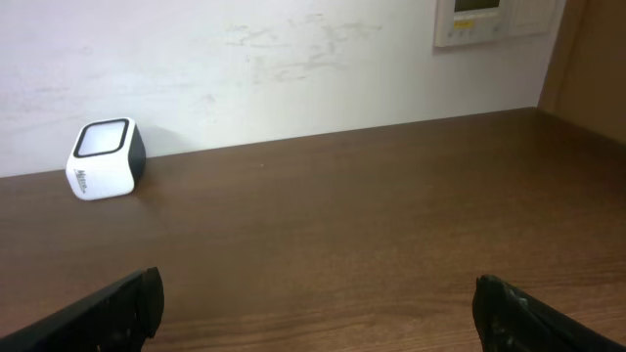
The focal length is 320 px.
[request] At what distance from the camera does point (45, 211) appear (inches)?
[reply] 18.8 inches
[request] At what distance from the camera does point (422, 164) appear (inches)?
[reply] 19.7 inches
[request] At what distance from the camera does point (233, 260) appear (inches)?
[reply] 13.9 inches
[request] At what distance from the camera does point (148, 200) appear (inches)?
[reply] 18.8 inches
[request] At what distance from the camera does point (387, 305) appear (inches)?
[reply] 11.2 inches
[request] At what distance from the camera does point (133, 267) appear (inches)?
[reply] 14.0 inches
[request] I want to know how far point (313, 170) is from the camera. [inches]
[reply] 20.2 inches
